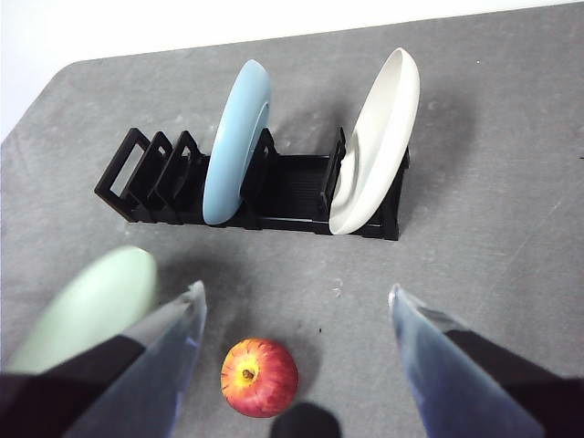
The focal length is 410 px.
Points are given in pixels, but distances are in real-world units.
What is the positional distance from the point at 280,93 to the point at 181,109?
186mm

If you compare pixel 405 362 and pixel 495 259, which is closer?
pixel 405 362

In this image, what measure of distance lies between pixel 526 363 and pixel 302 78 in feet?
2.111

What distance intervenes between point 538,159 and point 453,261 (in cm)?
16.1

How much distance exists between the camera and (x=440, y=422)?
100 millimetres

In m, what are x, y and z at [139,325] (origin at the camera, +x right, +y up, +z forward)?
(-0.039, -0.026, 0.101)

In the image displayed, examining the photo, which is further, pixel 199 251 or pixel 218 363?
pixel 199 251

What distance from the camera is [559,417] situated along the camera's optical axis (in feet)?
0.204

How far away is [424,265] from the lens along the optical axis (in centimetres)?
44.6

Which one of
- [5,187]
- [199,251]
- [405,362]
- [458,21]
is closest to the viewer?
[405,362]

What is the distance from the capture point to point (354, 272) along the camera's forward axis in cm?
46.5

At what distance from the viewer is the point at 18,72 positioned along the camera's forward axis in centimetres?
91.6

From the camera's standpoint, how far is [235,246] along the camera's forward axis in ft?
1.747

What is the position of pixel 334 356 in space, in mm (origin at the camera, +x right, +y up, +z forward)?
(36, -142, 422)

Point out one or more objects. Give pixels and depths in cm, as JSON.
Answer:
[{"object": "apple", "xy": [260, 376], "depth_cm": 37.1}]

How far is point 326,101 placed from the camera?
62.9 centimetres

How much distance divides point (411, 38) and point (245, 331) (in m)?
0.506

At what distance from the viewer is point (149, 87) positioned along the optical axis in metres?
0.792
